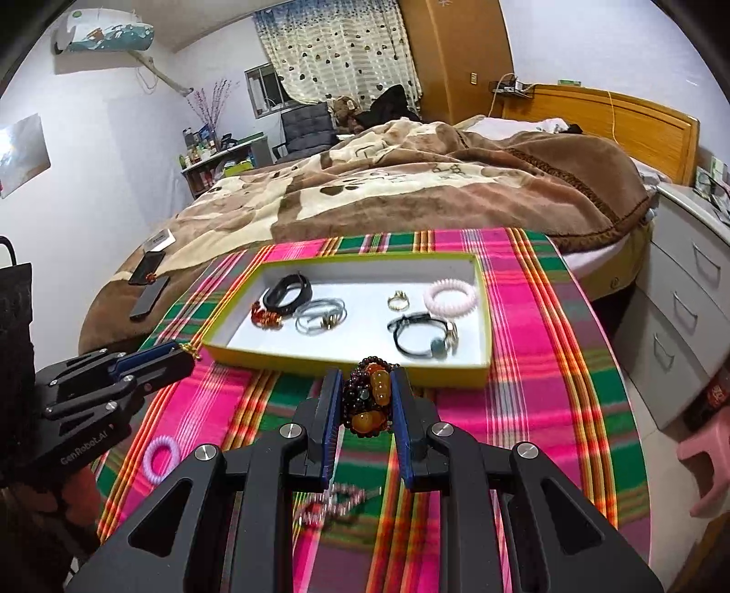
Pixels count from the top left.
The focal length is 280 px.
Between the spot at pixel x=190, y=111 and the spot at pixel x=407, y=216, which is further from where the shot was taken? The spot at pixel x=190, y=111
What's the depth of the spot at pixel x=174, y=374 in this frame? About 14.5 cm
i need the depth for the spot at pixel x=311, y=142 About 211.7 cm
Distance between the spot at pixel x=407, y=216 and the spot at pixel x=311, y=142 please About 200.0 cm
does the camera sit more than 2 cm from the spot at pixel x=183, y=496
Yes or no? Yes
